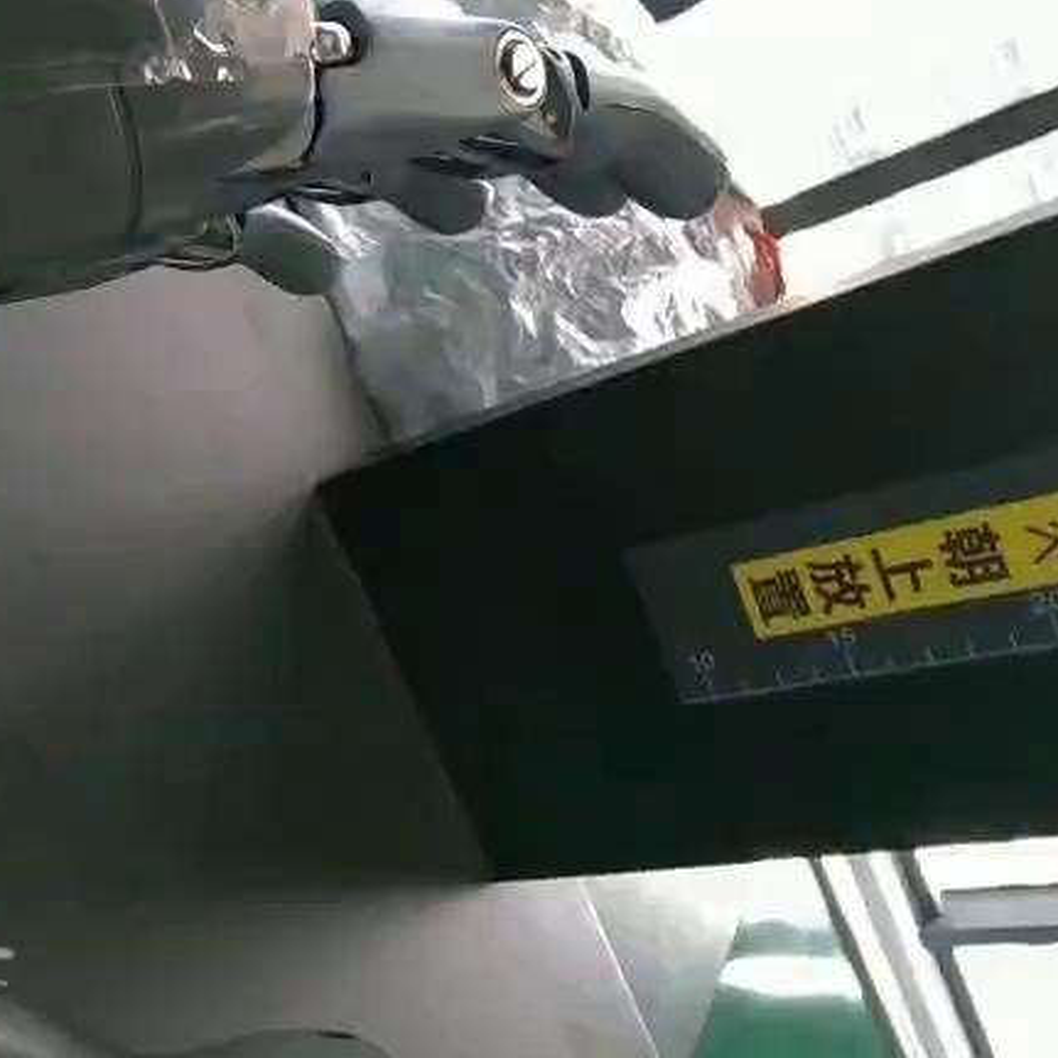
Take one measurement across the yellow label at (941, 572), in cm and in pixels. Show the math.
Real size ≈ 2.0 cm
Endpoints: (930, 519), (949, 605)
Apparent size = √((949 - 930)² + (605 - 519)²) = 88 px
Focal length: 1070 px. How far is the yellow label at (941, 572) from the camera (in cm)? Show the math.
Depth = focal length × real size / apparent size = 1070 × 2.0 / 88 = 24.3 cm
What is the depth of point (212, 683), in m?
0.26
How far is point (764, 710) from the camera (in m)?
0.27
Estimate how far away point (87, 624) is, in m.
0.24
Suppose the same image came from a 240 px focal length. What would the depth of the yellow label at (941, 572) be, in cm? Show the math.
Depth = focal length × real size / apparent size = 240 × 2.0 / 88 = 5.5 cm
